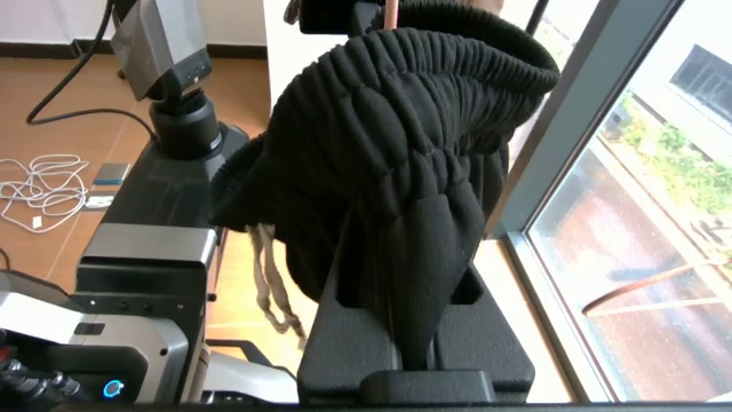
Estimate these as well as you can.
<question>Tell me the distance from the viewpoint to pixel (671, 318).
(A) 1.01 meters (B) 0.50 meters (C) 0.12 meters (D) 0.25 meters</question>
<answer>(A) 1.01 meters</answer>
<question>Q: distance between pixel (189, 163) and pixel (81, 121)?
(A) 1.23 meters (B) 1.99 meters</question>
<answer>(B) 1.99 meters</answer>
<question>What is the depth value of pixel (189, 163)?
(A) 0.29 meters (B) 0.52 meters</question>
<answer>(B) 0.52 meters</answer>
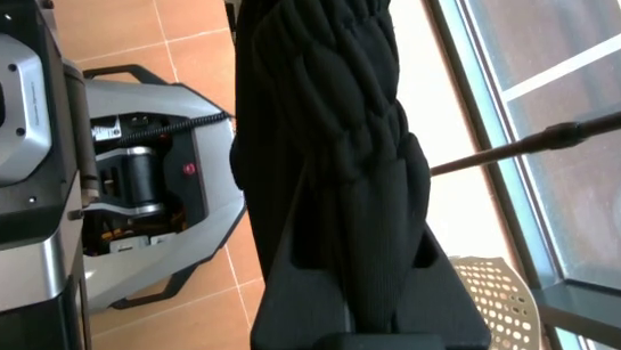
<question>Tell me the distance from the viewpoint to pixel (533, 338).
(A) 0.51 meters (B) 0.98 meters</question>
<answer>(B) 0.98 meters</answer>
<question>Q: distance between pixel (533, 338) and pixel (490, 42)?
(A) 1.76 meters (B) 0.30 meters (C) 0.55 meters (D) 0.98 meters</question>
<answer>(D) 0.98 meters</answer>
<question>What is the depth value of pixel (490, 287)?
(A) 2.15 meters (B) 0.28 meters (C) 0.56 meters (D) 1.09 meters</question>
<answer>(D) 1.09 meters</answer>
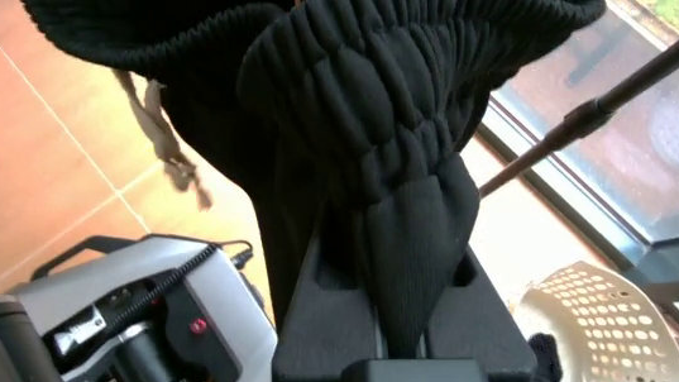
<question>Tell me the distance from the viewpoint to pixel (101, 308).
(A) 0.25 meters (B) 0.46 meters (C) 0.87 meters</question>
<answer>(C) 0.87 meters</answer>
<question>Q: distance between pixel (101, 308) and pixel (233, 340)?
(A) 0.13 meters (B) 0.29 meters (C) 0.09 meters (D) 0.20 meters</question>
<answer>(B) 0.29 meters</answer>
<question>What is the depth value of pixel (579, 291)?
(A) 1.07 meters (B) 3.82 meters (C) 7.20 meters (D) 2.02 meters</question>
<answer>(A) 1.07 meters</answer>
